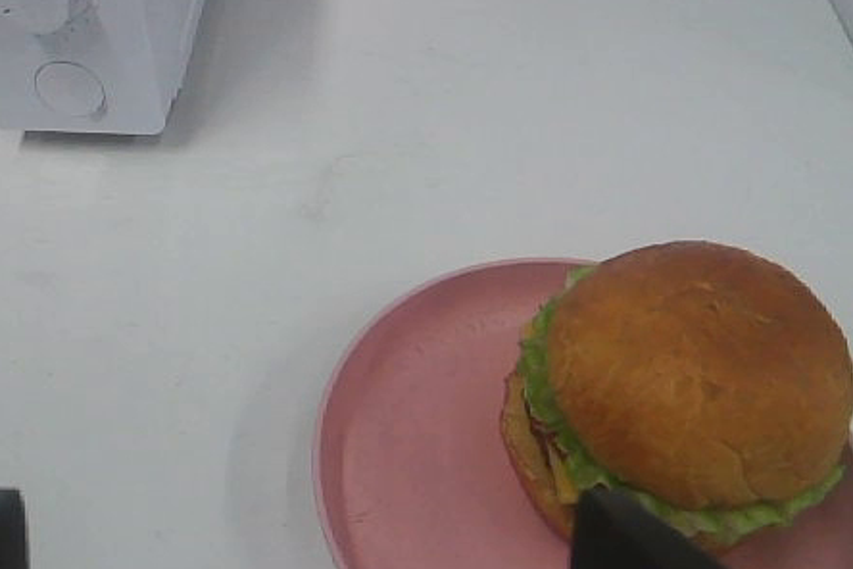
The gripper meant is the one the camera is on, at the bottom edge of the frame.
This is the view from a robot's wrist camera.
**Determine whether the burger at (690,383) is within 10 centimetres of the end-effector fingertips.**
no

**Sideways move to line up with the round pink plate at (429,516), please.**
right: 5.6 centimetres

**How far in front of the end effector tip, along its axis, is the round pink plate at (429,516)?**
about 22.6 centimetres

